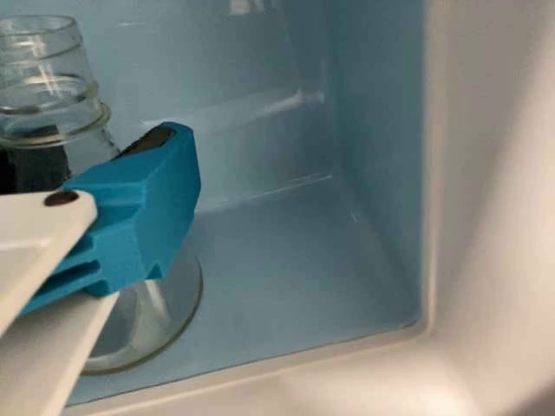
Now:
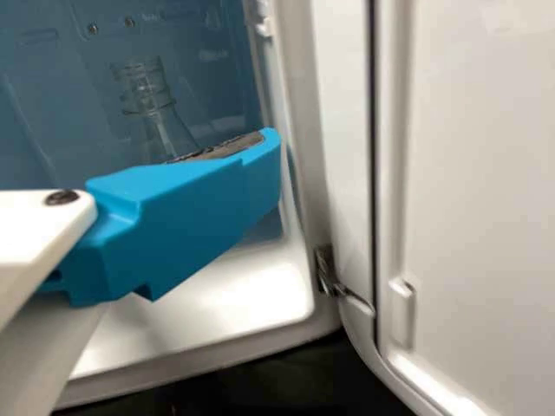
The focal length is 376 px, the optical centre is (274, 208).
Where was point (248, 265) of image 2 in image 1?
[342, 360]
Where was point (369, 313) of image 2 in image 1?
out of view
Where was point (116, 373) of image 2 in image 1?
out of view
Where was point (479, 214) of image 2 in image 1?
out of view
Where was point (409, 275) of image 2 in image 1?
out of view
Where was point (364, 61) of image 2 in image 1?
out of view
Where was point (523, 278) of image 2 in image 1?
out of view
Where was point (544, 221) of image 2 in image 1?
out of view
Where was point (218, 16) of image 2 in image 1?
out of view
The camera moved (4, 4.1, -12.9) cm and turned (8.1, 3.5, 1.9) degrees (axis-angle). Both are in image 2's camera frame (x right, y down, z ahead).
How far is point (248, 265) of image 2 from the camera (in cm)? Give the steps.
In image 1: (342, 360)
Lens distortion: small
Corrected for the turn = (342, 360) rotated by (-8.1, -3.5, -1.9) degrees = (329, 422)
Parallax in y = 422 - 265 = 157 px
Pixels from centre = 422 - 208 = 214 px
Depth = (focal length * move down - pixels from centre * move ahead) / parallax = (376 * 4.1 - 214 * (-12.9)) / 157 = (1541.6 - (-2760.6)) / 157 = 4302.2 / 157 = 27.4 cm
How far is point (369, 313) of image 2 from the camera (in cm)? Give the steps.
In image 1: out of view, so can't triangulate
Estimated depth: about 19.4 cm
